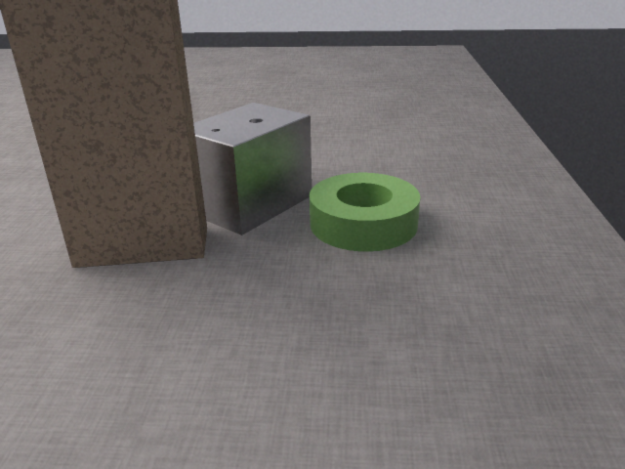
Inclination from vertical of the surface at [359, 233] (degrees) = 0
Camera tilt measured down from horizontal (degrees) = 30
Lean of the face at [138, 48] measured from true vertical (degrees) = 0
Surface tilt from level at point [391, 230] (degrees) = 90
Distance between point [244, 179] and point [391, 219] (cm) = 8
